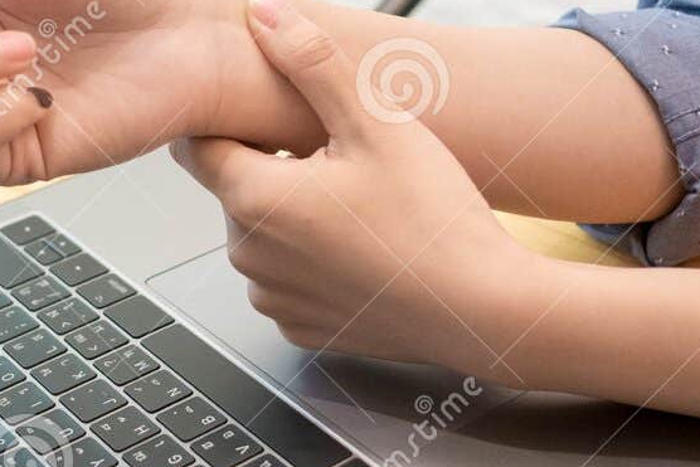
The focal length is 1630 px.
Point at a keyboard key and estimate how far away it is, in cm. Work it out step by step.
Location: (244, 397)
Opposite edges: (117, 305), (333, 463)
Span in pixels = √((333 − 117)² + (463 − 305)²) = 268 px
Physical span ≈ 8.9 cm
Distance = focal length × physical span ÷ span in pixels = 1630 × 8.9 ÷ 268 = 54.1 cm
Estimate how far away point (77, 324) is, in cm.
59.0
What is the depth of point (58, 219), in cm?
65.4
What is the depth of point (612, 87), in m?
0.670
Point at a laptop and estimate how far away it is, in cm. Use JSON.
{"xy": [73, 466], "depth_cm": 51.9}
